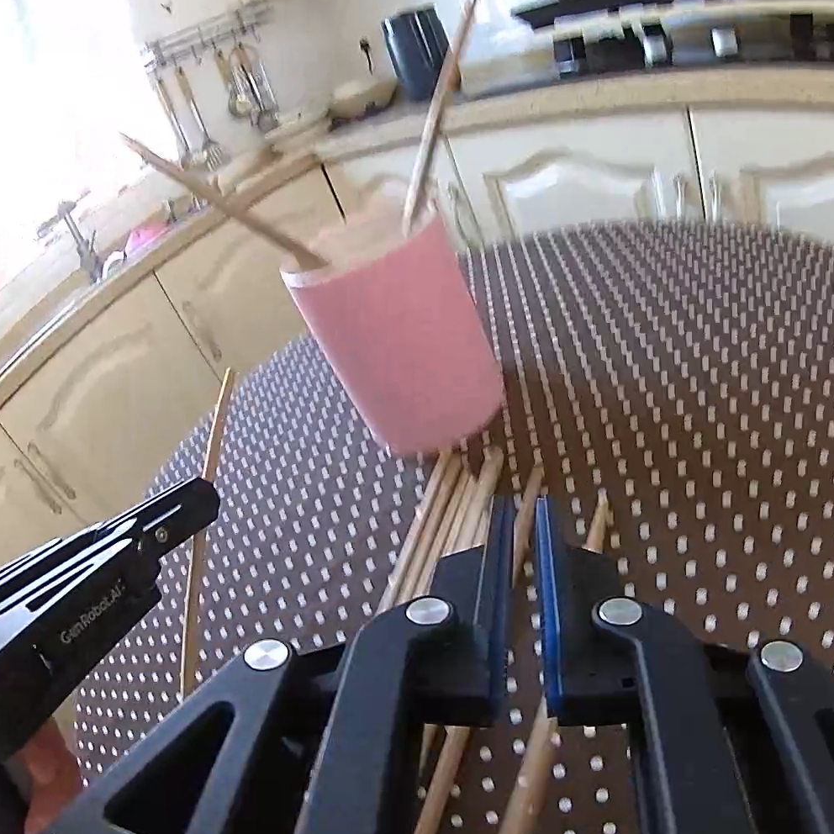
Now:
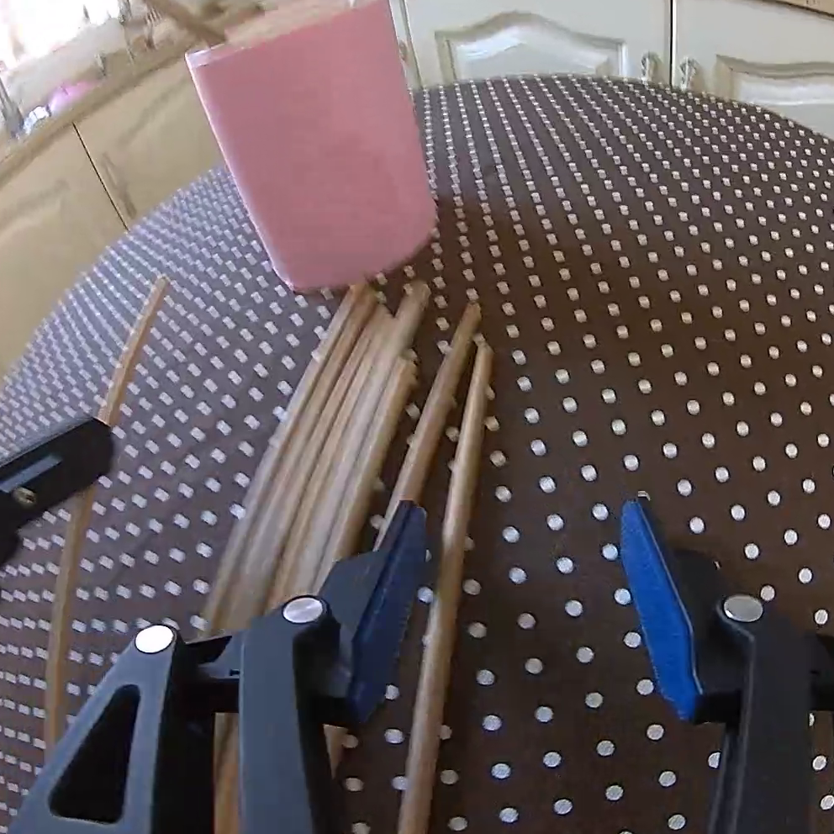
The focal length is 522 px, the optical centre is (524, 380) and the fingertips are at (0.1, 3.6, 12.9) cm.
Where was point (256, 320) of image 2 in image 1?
[363, 482]
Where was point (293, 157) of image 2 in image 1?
[382, 352]
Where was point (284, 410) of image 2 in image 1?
[397, 556]
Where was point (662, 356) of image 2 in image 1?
[686, 493]
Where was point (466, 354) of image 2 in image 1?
[535, 504]
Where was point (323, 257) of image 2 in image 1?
[413, 428]
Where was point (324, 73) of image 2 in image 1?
[402, 286]
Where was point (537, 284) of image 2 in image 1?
[588, 441]
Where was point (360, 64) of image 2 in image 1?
[429, 275]
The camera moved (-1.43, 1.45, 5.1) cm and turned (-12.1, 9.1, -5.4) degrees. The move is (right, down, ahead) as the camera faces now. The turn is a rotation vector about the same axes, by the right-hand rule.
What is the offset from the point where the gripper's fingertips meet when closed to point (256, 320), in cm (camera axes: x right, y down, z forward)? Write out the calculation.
Same point in image 1: (363, 482)
Lens distortion: too large to triangulate
Estimated depth: about 19.8 cm
Right of the camera: about -11.3 cm
Down from the camera: about -2.5 cm
Offset = (right, down, depth) - fingertips = (-11.3, -2.5, 19.8) - (0.1, 3.6, 12.9) = (-11.4, -6.1, 6.9) cm
Between the fingers? no
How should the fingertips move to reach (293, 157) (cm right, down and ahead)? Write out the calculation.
Same point in image 1: (382, 352)
Lens distortion: too large to triangulate
Estimated depth: about 15.8 cm
Right of the camera: about -8.1 cm
Down from the camera: about -7.8 cm
Offset = (right, down, depth) - fingertips = (-8.1, -7.8, 15.8) - (0.1, 3.6, 12.9) = (-8.2, -11.4, 2.9) cm
Between the fingers? no
